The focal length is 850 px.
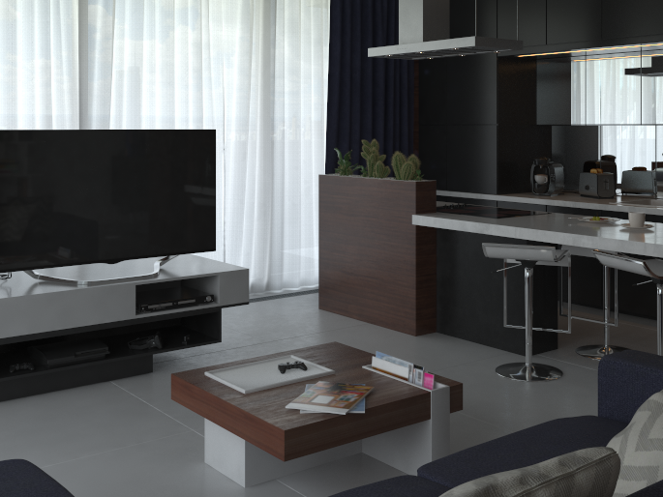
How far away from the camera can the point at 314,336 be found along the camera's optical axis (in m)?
5.46

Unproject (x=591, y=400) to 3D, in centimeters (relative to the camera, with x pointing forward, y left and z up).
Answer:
(417, -124, -72)

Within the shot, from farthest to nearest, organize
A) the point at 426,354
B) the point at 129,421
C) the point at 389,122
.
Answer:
the point at 389,122 → the point at 426,354 → the point at 129,421

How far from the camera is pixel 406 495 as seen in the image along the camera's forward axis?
2.42 m

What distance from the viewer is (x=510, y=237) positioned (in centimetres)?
467

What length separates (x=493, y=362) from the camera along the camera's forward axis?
4.84m

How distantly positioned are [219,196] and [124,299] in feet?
6.90

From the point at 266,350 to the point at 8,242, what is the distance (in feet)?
5.23

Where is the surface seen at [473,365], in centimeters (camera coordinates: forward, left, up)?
(479, -78, -63)

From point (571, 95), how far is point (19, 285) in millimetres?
4364

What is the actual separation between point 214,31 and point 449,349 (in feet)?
9.68

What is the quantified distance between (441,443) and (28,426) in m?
1.84

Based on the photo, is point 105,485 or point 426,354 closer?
point 105,485

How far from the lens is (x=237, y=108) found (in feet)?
21.4

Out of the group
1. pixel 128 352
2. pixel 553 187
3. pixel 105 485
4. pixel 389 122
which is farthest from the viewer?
pixel 389 122

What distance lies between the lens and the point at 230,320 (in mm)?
5908

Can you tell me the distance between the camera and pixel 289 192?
22.6ft

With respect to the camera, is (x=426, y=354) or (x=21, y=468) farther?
(x=426, y=354)

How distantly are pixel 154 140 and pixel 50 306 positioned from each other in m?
1.04

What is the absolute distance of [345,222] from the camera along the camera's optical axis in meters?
5.91

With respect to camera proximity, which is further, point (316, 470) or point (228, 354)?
point (228, 354)

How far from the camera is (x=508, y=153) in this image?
6818 mm

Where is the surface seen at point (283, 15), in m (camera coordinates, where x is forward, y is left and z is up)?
(6.61, 0.39, 1.83)
